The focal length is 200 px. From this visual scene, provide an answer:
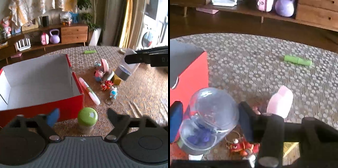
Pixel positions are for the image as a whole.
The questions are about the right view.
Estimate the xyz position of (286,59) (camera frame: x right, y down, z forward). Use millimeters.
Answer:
(93, -66, 557)

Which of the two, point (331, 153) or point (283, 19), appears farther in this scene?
point (283, 19)

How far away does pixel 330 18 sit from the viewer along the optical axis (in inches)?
60.64

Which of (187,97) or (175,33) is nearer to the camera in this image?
(187,97)

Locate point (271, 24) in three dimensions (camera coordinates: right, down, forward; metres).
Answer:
(0.181, -0.576, 1.880)

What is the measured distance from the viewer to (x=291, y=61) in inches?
21.87

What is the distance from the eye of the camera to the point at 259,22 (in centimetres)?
188.1

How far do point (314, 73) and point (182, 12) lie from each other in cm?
185.5

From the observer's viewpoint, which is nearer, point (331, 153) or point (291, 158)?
point (331, 153)

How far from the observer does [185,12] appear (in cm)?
183.9

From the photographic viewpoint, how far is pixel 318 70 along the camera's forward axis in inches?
21.33

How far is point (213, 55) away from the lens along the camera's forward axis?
1.807 feet

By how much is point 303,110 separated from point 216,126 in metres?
0.334

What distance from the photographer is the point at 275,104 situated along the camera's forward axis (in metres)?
0.350

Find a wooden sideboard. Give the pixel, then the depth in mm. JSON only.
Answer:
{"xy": [324, 2], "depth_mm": 1462}

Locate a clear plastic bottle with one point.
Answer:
[210,117]

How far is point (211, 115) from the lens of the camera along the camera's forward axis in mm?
125

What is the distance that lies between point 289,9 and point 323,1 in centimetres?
31.3

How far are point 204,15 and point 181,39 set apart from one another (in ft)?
4.774
